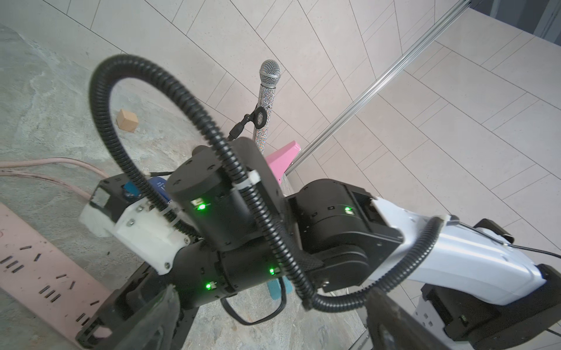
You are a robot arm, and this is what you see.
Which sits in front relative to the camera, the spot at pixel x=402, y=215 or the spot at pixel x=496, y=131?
the spot at pixel x=402, y=215
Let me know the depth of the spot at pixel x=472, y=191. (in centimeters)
66.5 cm
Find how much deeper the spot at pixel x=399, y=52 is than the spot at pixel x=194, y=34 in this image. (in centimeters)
31.8 cm
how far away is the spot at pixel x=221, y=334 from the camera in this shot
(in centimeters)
31.6 cm
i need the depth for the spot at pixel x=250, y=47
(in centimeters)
59.1 cm
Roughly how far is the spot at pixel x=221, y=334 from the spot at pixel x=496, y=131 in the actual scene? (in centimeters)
97.5 cm
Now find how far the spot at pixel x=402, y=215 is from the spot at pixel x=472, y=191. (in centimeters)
74.5 cm
